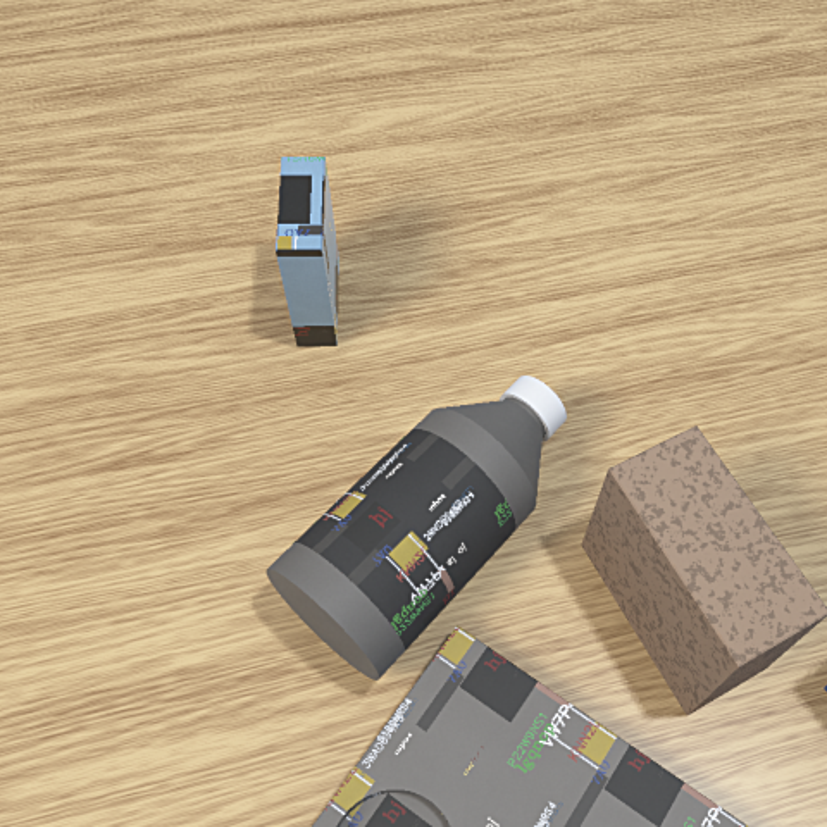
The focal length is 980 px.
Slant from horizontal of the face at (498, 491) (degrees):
42 deg
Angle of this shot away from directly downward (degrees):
29 deg
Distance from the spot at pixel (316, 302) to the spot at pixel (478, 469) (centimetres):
12.8 cm
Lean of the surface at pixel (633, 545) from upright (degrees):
0 deg
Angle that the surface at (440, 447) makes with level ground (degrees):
16 deg
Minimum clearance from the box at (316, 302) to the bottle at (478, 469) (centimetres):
7.7 cm
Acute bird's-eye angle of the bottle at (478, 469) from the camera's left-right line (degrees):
47 deg
